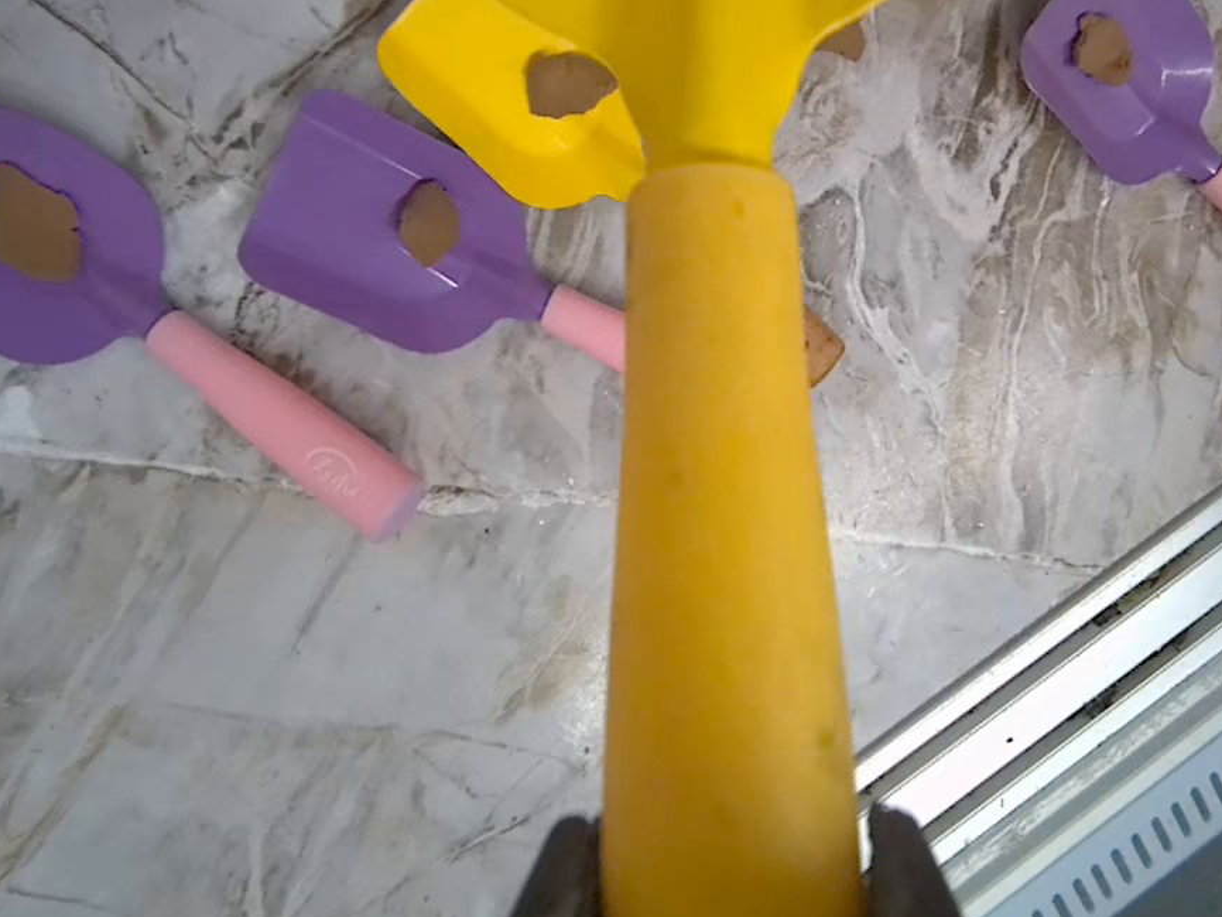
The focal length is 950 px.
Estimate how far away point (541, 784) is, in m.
0.370
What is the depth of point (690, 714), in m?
0.080
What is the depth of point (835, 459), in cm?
38.0
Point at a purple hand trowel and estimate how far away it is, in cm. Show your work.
Location: (325, 247)
Opposite edges: (411, 350), (487, 175)
Apparent size = sqrt((487 - 411)**2 + (350 - 175)**2) = 191 px
Actual size ~ 6.4 cm
Distance from the camera = focal length * actual size / apparent size = 950 * 6.4 / 191 = 31.8 cm
